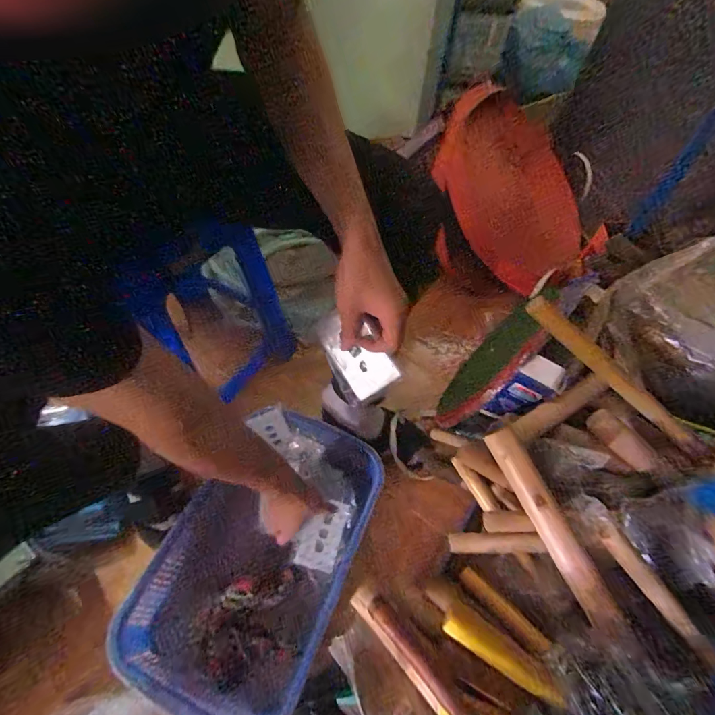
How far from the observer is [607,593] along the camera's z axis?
1.533 ft

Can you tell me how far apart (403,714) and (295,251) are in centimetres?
103.7

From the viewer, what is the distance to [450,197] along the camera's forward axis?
42.21 inches

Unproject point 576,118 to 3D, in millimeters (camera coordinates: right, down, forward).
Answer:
(729, -797, 1251)

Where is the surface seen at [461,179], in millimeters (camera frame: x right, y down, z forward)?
(289, -498, 1050)

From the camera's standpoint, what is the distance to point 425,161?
3.496ft

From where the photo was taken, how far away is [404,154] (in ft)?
3.466

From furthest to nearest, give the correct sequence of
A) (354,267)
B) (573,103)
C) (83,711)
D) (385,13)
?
(573,103) > (385,13) > (83,711) > (354,267)

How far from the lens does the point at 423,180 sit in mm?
1087

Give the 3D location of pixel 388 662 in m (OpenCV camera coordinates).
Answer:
(0.042, 0.401, 0.505)

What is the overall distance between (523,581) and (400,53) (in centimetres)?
107.2

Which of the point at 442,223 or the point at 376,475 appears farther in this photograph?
the point at 442,223

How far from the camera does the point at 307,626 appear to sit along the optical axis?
620 mm

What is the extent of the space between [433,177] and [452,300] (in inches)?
14.00

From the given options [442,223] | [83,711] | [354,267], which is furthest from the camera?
[442,223]

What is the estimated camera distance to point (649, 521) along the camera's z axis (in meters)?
0.533

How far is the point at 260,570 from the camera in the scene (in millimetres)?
660

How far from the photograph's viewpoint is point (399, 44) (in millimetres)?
855

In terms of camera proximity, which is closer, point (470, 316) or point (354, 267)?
point (354, 267)

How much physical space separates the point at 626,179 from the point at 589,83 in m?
0.455

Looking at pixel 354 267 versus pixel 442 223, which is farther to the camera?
pixel 442 223

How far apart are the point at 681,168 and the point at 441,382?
69.2cm

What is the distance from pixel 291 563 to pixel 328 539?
2.94 inches
